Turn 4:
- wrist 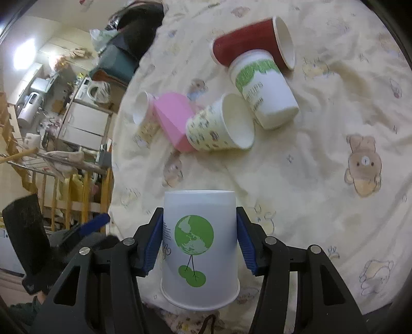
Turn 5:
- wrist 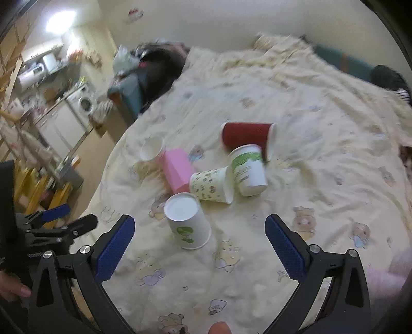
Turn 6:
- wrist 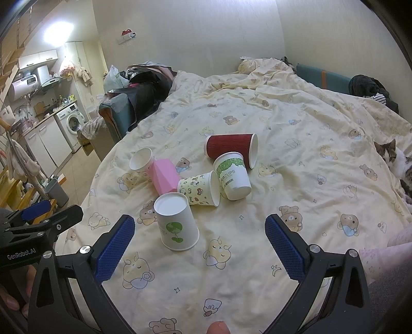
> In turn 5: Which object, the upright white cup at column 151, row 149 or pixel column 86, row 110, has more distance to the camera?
pixel column 86, row 110
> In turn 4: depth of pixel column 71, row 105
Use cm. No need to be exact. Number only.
177
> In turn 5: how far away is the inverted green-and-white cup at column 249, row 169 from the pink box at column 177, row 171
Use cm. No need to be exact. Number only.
14
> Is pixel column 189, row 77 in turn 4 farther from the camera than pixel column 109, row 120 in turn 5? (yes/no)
no
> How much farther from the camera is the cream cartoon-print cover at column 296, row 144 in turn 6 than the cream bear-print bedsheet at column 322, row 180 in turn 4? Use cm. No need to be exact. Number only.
27
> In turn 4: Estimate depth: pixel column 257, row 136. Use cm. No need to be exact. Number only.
19
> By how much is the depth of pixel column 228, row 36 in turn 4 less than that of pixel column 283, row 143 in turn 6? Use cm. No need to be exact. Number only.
24
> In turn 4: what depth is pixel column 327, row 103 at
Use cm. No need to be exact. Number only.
14
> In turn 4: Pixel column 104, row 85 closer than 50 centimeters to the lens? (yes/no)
no
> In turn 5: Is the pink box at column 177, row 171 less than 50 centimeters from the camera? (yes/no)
yes
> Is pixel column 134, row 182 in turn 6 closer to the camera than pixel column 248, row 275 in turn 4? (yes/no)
no
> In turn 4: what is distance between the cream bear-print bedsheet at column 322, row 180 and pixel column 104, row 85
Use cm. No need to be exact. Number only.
99
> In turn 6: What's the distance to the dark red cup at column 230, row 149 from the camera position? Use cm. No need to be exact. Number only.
36
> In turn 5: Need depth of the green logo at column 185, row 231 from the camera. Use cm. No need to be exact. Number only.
22
